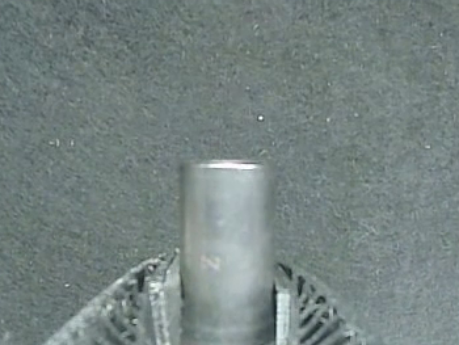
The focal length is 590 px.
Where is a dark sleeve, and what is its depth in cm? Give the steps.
Pixel: (223, 248)
Opposite edges: (180, 257), (274, 257)
Apparent size = 274 - 180 = 94 px
Real size ≈ 1.8 cm
Distance from the camera = focal length * real size / apparent size = 590 * 1.8 / 94 = 11.3 cm
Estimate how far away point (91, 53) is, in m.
0.191
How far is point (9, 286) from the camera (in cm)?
21.3
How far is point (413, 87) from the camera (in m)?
0.192
